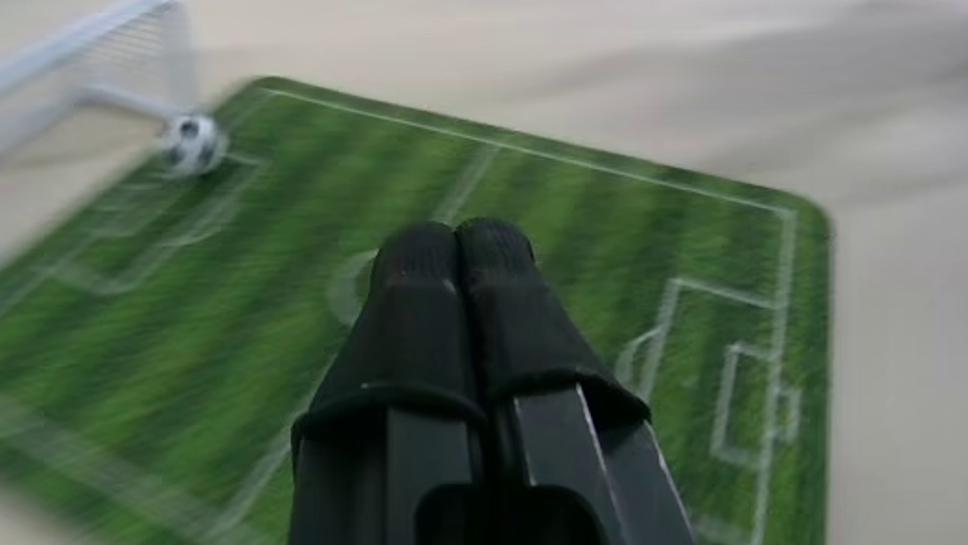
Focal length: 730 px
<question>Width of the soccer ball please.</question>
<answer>Edge to edge, the soccer ball spans 2.5 centimeters.</answer>
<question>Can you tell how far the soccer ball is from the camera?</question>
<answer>The depth at the soccer ball is 27.8 centimeters.</answer>
